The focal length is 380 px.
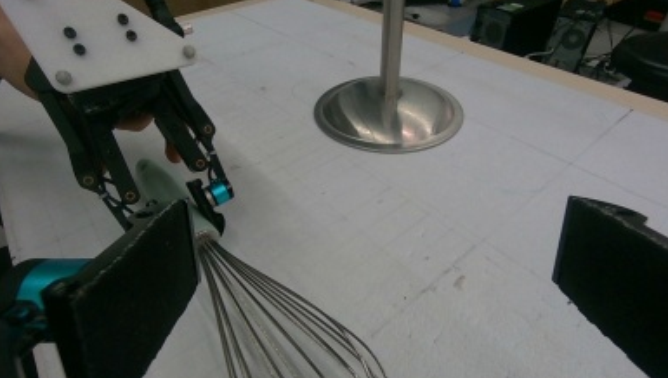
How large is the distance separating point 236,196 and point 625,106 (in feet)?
1.26

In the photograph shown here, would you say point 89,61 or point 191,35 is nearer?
point 89,61

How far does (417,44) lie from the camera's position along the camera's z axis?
0.51 metres

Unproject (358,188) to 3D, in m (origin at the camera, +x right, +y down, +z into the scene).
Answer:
(0.019, -0.001, 0.296)

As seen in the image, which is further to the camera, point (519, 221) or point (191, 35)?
point (191, 35)

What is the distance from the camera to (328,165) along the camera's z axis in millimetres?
319

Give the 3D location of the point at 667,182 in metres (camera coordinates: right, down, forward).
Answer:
(0.255, -0.005, 0.287)

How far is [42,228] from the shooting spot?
0.907ft

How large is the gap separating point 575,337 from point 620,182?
0.505ft

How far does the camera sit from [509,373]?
0.610 ft

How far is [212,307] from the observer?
22.0cm

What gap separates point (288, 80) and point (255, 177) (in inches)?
7.07

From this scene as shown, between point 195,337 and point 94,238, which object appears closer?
point 195,337

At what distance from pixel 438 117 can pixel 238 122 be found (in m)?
0.20

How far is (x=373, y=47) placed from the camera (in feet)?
1.68

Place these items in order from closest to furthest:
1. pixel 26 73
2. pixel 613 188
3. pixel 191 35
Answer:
1. pixel 26 73
2. pixel 613 188
3. pixel 191 35

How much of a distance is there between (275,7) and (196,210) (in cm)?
52.7

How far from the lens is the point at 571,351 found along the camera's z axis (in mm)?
193

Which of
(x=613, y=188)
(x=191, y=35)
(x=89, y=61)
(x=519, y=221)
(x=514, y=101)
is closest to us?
(x=89, y=61)

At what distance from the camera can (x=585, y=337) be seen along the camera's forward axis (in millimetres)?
198

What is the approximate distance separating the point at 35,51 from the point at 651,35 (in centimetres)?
134.7

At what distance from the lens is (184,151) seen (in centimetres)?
23.5

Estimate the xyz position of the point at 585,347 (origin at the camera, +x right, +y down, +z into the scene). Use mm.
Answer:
(132, 83, 194)
